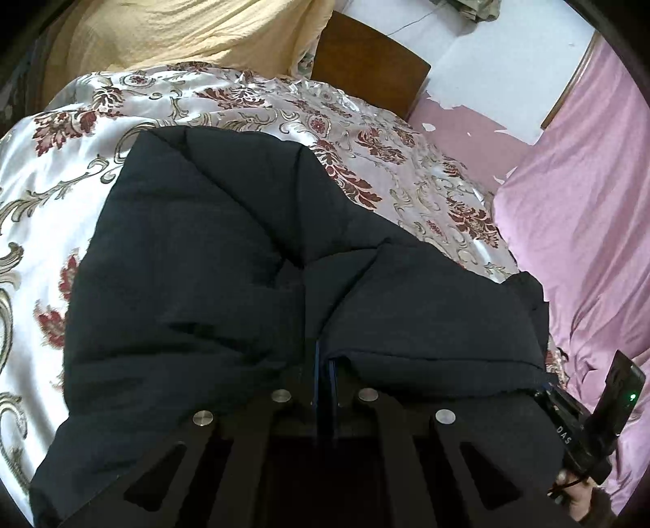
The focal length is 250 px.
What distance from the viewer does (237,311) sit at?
0.115m

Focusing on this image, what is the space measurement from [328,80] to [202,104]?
3.656 feet

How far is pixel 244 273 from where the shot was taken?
130 millimetres

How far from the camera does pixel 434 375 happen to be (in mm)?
99

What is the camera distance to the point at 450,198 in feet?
1.909

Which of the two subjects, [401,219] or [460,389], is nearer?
[460,389]

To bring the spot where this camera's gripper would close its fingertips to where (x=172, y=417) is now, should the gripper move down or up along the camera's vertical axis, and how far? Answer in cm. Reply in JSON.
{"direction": "down", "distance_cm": 1.8}

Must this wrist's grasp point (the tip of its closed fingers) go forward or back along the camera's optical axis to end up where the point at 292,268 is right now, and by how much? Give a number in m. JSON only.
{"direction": "forward", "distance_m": 0.028}

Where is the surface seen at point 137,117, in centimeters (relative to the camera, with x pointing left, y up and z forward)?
(20.3, 18.3, 17.4)

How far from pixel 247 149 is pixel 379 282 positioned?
131mm

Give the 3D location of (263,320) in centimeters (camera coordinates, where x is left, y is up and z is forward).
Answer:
(2.9, -1.9, 12.1)

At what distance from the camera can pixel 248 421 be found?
63mm

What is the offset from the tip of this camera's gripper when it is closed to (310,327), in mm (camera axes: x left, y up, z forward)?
(6, 11, 1)

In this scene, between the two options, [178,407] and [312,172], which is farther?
[312,172]

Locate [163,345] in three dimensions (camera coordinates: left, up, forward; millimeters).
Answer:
(68, -27, 90)

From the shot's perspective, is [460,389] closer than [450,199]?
Yes

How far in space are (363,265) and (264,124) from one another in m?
0.327

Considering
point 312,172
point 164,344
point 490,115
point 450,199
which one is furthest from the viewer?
point 490,115

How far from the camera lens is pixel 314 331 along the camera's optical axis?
0.130 m

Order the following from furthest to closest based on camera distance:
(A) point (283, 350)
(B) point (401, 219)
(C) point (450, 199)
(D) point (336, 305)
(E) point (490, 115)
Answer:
(E) point (490, 115)
(C) point (450, 199)
(B) point (401, 219)
(D) point (336, 305)
(A) point (283, 350)

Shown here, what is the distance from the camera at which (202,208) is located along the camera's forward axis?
131 millimetres

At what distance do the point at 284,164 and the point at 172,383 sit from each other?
0.157 metres

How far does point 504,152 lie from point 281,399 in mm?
1262

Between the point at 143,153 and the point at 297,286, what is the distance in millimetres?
147

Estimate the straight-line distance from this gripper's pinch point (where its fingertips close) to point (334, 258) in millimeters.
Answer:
56

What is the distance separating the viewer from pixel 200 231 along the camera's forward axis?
0.124 m

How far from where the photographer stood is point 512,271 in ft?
1.362
